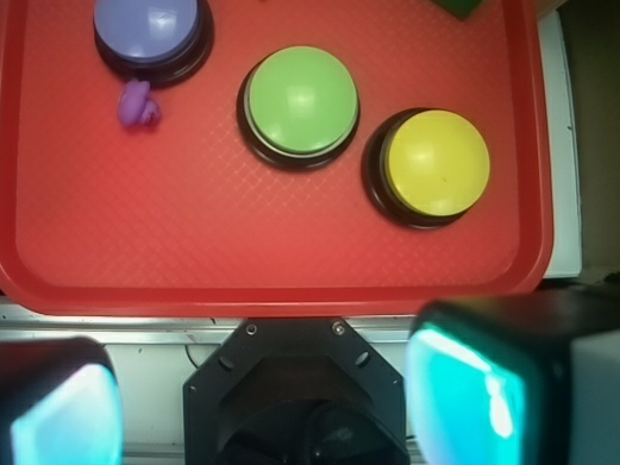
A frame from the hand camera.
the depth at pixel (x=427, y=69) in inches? 11.8 in
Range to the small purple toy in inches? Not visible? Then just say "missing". 9.7 in
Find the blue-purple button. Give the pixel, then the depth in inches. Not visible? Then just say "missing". (x=145, y=11), 9.4 in
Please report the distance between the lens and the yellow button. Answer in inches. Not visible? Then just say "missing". 10.3 in
